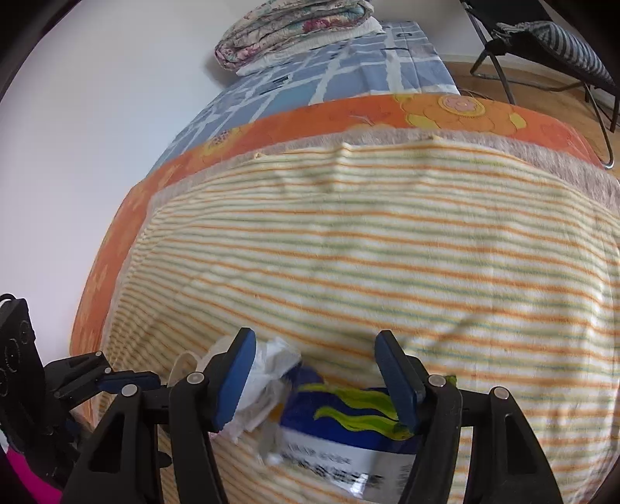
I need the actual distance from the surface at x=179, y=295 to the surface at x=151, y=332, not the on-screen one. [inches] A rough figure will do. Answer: 2 inches
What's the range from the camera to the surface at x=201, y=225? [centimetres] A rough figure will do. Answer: 23 centimetres
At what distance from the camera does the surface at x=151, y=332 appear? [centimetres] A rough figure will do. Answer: 20 centimetres
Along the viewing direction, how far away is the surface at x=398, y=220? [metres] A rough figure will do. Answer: 0.15 metres
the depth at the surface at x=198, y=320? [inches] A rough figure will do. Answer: 7 inches
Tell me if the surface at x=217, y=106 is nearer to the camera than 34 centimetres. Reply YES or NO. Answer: NO
